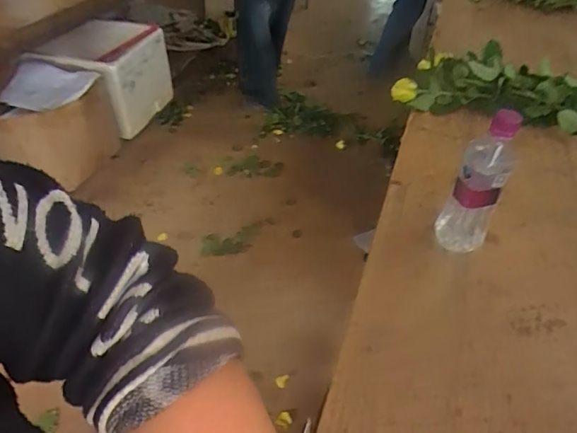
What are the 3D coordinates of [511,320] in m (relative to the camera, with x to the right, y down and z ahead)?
(0.271, 0.127, 0.553)

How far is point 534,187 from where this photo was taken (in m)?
0.72

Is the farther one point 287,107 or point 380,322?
point 287,107

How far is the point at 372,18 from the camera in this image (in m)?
2.02

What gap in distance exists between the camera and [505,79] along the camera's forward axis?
83.9 cm

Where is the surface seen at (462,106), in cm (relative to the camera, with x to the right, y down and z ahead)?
(32.9, -20.8, 86.3)

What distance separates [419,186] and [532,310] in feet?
0.82

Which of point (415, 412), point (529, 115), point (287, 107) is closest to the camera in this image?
point (415, 412)

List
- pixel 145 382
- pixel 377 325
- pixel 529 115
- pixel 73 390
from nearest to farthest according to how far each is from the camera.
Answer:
pixel 145 382 < pixel 73 390 < pixel 377 325 < pixel 529 115

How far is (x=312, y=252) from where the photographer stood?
1.65 metres

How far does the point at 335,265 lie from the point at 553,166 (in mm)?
928

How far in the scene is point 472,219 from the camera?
595 millimetres

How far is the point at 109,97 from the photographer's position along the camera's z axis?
209.9cm

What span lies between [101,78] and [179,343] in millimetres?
2074

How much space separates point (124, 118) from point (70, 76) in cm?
32.2

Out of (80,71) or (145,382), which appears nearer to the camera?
(145,382)

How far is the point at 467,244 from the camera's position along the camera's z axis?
61.6 cm

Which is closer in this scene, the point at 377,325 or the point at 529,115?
the point at 377,325

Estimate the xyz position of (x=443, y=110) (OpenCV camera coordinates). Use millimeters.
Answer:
(294, -202, 866)

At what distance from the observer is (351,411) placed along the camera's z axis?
461mm

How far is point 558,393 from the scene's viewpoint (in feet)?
1.59

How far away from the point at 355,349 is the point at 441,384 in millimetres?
97

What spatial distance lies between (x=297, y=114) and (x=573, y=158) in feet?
5.33
